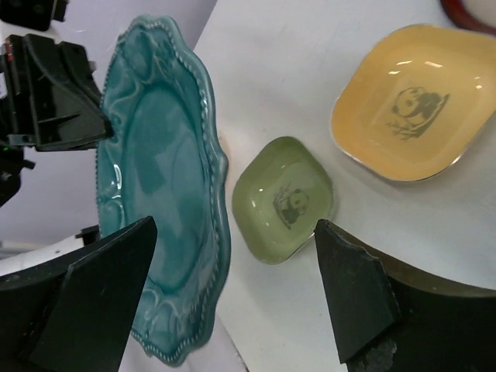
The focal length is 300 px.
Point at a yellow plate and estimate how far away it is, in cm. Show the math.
Pixel: (417, 100)
Edge pixels: (364, 59), (477, 132)
Span in the image = sqrt((477 - 364)^2 + (132 - 59)^2) = 135 px
Actual span: about 13.6 cm
Distance from the camera = focal length * actual span / span in the image = 300 * 13.6 / 135 = 30.2 cm
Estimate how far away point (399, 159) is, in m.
0.31
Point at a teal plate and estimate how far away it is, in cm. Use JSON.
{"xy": [163, 163], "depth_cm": 20.1}
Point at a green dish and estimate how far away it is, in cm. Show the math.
Pixel: (283, 194)
Edge pixels: (243, 236), (317, 162)
Span in the image = sqrt((317 - 243)^2 + (236 - 162)^2) = 105 px
Actual span: about 13.9 cm
Distance from the camera = focal length * actual span / span in the image = 300 * 13.9 / 105 = 39.7 cm
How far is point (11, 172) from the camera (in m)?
0.34
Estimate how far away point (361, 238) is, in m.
0.33
